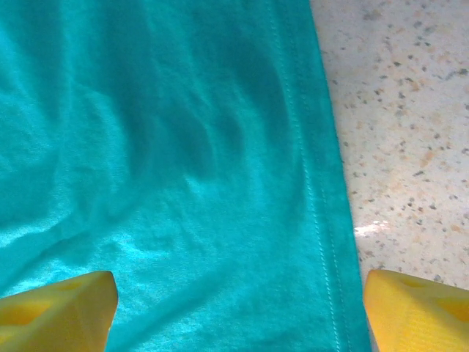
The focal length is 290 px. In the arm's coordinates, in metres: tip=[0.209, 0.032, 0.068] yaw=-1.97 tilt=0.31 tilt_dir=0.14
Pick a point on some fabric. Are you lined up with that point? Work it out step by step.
Fabric: pixel (170, 157)
Spot straight below the gripper: (257, 224)
Error right in the picture ≈ -0.045 m
Error up in the picture ≈ 0.035 m
Picture right, in the arm's axes = (cos(yaw), sin(yaw)) = (cos(-1.97), sin(-1.97)) = (-0.389, -0.921)
Picture up, in the arm's axes = (-sin(yaw), cos(yaw)) = (0.921, -0.389)
Move = error right * picture right + error up * picture up = -0.045 * (-0.389, -0.921) + 0.035 * (0.921, -0.389) = (0.050, 0.028) m
Target = tip + move = (0.209, 0.032) + (0.050, 0.028) = (0.259, 0.060) m
Length of the move = sqrt(0.050^2 + 0.028^2) = 0.057 m
Lined up (within 0.02 m)? 0.057 >= 0.02, so no
